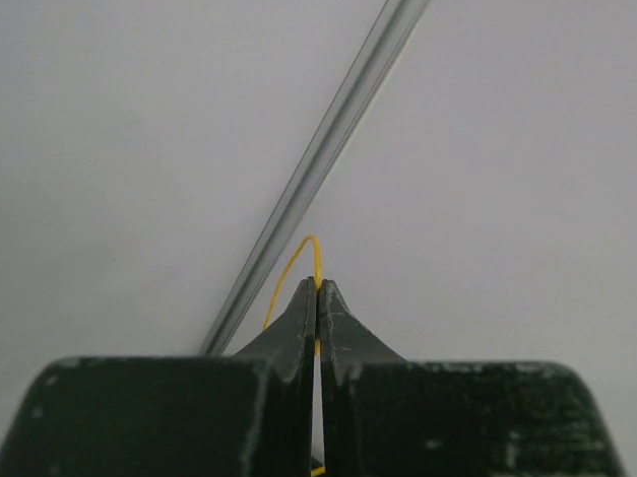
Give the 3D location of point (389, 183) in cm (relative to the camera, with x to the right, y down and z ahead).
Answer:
(8.1, -6.3, 45.4)

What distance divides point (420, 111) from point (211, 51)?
0.694 feet

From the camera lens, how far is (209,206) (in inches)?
17.30

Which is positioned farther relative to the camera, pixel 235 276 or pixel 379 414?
pixel 235 276

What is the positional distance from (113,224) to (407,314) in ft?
1.179

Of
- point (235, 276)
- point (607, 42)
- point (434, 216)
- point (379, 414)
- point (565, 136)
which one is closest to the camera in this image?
point (379, 414)

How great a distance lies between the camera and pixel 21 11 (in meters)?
0.263

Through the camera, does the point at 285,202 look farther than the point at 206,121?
Yes

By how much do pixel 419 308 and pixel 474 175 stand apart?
182 millimetres

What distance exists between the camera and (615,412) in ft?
1.543

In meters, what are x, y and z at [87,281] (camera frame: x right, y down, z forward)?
(-0.245, 0.046, 0.420)

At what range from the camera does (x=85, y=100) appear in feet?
1.038

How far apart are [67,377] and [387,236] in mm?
461

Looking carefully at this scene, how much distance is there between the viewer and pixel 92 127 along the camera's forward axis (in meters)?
0.331

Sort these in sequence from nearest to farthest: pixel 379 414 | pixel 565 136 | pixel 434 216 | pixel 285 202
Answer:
pixel 379 414
pixel 565 136
pixel 434 216
pixel 285 202

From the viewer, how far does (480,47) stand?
368 mm

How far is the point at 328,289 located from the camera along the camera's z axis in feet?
0.439

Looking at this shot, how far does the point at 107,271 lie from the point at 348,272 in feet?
0.928

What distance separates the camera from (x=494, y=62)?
37.0 centimetres

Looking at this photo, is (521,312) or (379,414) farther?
(521,312)

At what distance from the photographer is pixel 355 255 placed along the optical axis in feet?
1.661

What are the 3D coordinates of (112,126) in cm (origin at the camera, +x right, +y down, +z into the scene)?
(-17.6, -9.6, 33.8)

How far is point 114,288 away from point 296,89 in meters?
0.295
